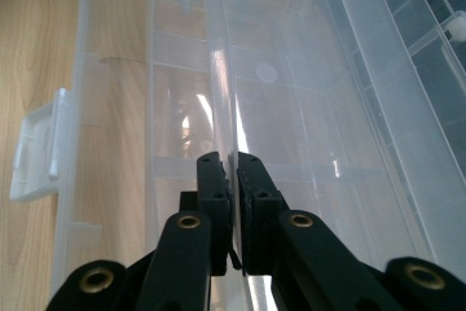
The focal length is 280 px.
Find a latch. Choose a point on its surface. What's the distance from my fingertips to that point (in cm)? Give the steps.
Where the fingertips would meet: at (224, 172), depth ≈ 11.2 cm
Latch: at (39, 149), depth ≈ 20.1 cm
Forward = object depth - fingertip depth = 20.1 - 11.2 = 8.9 cm
Right of the fingertips ≈ -12.6 cm
Down from the fingertips ≈ -1.1 cm
Distance = √(forward² + right² + down²) = √(8.9² + (-12.6)² + (-1.1)²) = 15.5 cm
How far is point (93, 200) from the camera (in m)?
0.26
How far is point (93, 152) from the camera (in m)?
0.28
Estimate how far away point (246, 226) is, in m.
0.08
